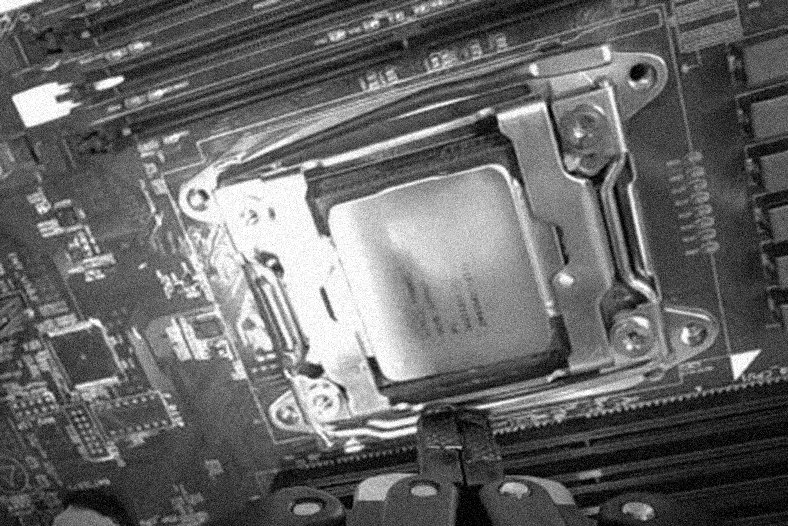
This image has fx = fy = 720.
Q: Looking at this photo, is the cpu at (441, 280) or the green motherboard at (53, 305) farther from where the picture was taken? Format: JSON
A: {"result": "green motherboard"}
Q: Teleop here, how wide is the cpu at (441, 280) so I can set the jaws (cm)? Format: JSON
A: {"result_cm": 3.9}
